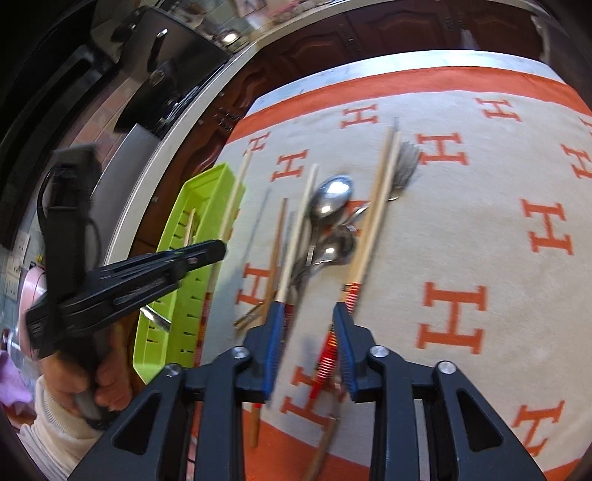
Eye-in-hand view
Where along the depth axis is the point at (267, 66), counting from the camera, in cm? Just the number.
65.1
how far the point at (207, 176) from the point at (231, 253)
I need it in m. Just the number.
0.129
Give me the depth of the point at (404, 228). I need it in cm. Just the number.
16.4
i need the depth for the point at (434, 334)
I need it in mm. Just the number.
126
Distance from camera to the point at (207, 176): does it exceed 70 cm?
No
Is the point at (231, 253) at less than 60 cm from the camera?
Yes
